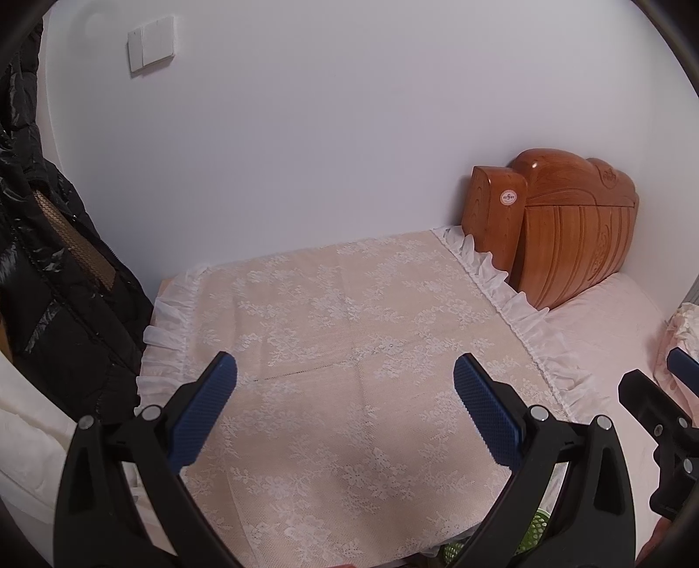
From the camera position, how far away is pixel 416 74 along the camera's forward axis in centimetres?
39.3

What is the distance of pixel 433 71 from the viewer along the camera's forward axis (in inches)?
15.39

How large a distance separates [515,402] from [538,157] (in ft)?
2.359

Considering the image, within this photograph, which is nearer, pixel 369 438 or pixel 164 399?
pixel 369 438

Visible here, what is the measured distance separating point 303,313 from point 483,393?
397 millimetres

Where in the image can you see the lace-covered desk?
(349, 349)

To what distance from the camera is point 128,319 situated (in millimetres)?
324

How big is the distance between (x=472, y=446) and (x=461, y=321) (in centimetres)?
22.2

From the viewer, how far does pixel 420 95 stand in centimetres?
42.6

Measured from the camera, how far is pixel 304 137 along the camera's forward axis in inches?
17.33

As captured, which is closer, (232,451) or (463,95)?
(232,451)

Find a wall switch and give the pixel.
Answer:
(150,43)

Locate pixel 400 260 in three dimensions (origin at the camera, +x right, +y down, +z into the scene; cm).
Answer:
(11.8, -5.3, 56.5)

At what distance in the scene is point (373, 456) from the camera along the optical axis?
282 millimetres

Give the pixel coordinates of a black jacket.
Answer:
(52,279)

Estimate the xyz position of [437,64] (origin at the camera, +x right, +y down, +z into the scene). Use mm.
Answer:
(187, -443, 380)

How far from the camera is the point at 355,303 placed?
0.476m

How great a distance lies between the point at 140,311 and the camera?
37.3 centimetres

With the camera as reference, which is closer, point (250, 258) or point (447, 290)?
point (447, 290)

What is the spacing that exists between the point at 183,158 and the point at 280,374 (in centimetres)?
42.1
